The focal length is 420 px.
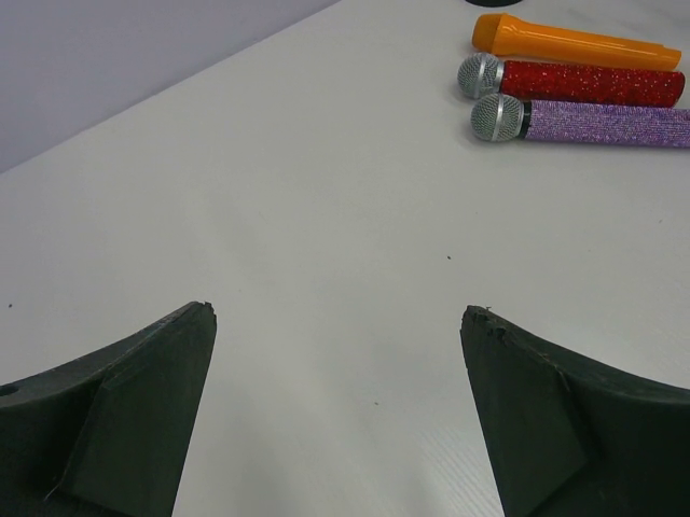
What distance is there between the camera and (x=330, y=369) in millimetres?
370

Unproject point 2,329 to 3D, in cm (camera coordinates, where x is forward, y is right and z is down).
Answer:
(43.4, -35.6, 7.1)

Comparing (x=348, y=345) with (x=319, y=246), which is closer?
(x=348, y=345)

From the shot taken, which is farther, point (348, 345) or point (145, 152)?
point (145, 152)

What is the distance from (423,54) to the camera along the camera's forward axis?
1.873 ft

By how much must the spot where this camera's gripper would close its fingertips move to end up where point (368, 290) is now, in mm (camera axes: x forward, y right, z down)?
(255, 25, 10)

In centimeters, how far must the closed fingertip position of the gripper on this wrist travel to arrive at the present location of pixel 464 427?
23.8

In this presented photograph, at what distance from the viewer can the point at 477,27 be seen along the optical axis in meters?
0.532

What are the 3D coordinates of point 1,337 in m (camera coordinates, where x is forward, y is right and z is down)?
(0.429, -0.353, 0.079)

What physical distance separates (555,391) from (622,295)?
1.152 ft

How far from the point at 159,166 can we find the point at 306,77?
0.230 m

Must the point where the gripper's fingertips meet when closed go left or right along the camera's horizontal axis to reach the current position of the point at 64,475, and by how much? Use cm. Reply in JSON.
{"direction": "left", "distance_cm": 4.3}

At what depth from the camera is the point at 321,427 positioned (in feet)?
1.139

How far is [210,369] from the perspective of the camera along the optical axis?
0.384 m

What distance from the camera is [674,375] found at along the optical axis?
33.4 cm

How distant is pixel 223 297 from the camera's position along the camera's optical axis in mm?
420

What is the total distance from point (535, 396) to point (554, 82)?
480mm

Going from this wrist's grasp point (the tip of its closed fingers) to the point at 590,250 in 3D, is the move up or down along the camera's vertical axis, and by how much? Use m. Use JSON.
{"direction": "up", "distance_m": 0.028}

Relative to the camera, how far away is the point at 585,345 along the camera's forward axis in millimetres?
354

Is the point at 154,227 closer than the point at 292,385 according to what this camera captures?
No

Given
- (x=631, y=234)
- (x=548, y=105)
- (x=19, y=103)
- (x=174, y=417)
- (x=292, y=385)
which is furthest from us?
(x=19, y=103)

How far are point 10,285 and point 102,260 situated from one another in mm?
106

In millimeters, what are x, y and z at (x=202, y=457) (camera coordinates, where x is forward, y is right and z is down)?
(347, -119, 162)

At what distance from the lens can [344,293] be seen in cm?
40.6

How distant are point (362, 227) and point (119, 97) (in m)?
0.409

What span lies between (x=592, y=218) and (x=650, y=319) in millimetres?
109

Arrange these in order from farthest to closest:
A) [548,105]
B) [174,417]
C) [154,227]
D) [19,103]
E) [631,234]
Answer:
[19,103] > [154,227] > [548,105] > [631,234] > [174,417]
